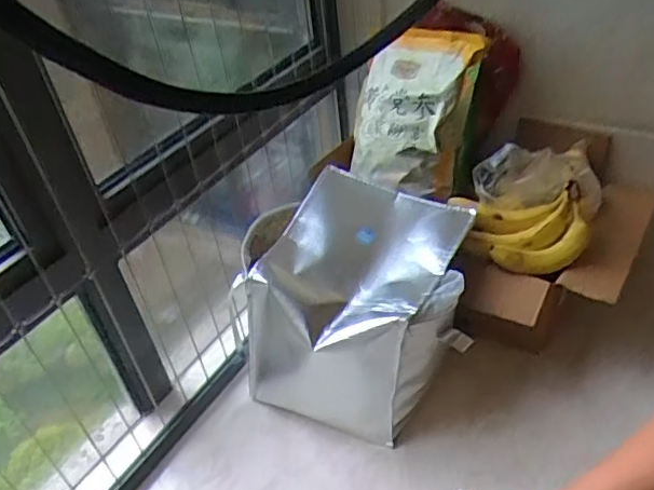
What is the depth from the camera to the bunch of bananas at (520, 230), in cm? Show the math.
Edge pixels: (463, 245), (591, 229)
Real span across the view ~ 21.6 cm
Span in pixels = sqrt((591 - 463)**2 + (245 - 229)**2) = 129 px
Focal length ~ 610 px
Depth = focal length * real span / span in pixels = 610 * 21.6 / 129 = 102.1 cm
